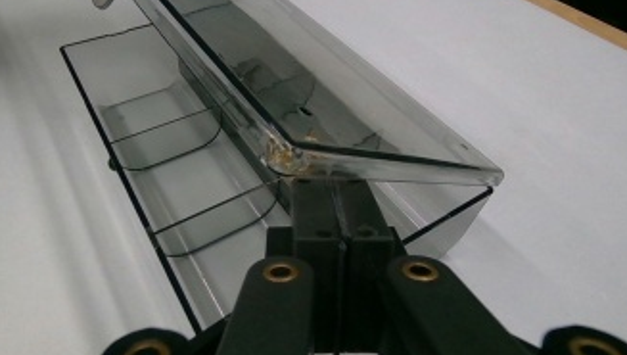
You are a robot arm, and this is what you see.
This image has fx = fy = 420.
**Estimate the camera's range to the point at column 541, row 240.**
approximately 20.8 cm

**Estimate the camera's range to the point at column 478, row 248.**
approximately 20.2 cm

**Estimate the camera's range to the point at column 365, row 8.**
approximately 34.7 cm

